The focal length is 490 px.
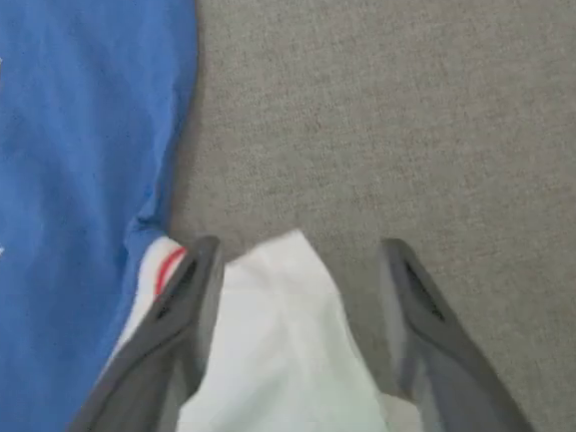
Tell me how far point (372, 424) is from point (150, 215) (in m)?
0.111

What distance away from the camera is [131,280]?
0.189m

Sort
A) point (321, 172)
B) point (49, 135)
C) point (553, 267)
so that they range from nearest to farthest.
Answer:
point (553, 267), point (321, 172), point (49, 135)

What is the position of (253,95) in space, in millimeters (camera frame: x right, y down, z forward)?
(-15, -51, 205)

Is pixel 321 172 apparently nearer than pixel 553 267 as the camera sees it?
No

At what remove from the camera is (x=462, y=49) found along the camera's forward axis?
0.191 metres

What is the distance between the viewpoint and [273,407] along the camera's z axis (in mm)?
144

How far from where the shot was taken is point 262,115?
20.1 cm

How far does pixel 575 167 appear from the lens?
169 millimetres

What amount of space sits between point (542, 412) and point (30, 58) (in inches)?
10.23

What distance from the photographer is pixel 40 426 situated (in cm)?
18.2

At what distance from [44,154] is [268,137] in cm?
10.1

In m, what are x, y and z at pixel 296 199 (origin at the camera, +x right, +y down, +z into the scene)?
(0.003, -0.006, 0.188)

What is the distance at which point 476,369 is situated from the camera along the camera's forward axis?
0.075m

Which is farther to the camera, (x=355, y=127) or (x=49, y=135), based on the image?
(x=49, y=135)

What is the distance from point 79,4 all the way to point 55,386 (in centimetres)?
17.9

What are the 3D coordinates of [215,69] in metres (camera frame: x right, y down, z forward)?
(-0.032, -0.064, 0.213)

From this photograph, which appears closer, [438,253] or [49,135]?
[438,253]

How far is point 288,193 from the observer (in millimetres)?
189

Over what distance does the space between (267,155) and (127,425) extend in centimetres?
13.8

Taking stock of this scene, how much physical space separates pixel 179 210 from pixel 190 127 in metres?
0.037

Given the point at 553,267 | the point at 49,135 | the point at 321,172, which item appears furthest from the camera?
the point at 49,135

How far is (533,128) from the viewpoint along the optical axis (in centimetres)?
17.6
